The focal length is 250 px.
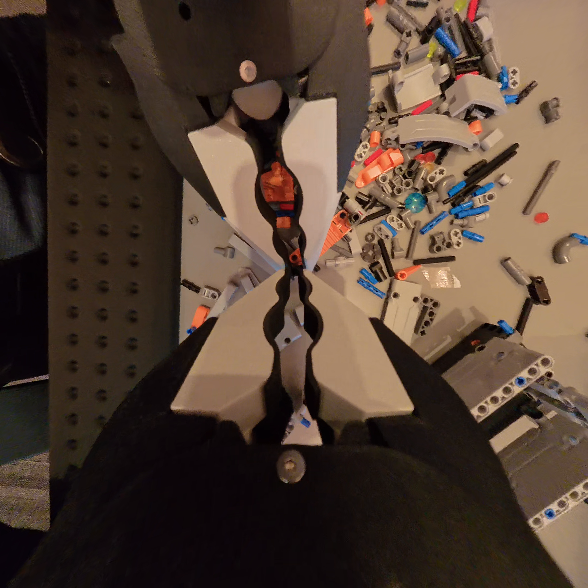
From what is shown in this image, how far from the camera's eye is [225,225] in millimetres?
205

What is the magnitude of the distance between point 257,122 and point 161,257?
11.9cm

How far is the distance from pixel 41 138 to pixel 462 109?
32.2 centimetres

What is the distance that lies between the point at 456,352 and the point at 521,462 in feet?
0.238

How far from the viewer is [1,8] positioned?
0.286m

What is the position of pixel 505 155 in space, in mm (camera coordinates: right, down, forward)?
(159, -104, 188)

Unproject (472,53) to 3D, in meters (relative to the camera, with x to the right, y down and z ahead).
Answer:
(0.132, -0.179, 0.185)

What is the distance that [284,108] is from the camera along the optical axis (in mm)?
129

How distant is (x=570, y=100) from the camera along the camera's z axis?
0.188 meters

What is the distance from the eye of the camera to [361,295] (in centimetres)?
20.4

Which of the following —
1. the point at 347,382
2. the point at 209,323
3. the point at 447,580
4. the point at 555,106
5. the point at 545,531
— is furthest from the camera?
the point at 545,531

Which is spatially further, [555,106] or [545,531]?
[545,531]

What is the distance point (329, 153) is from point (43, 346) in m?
0.296

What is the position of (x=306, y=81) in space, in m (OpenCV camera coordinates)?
(0.005, -0.085, 0.099)

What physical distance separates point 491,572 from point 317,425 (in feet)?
0.610

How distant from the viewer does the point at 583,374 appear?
198mm

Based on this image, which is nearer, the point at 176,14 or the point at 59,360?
the point at 176,14

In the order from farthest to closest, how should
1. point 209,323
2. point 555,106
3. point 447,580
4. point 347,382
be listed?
point 555,106
point 209,323
point 347,382
point 447,580

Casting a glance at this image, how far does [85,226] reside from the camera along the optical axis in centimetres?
18.9

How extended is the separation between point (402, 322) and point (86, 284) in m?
0.246

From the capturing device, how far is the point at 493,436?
181 mm

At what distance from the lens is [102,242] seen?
7.47 inches
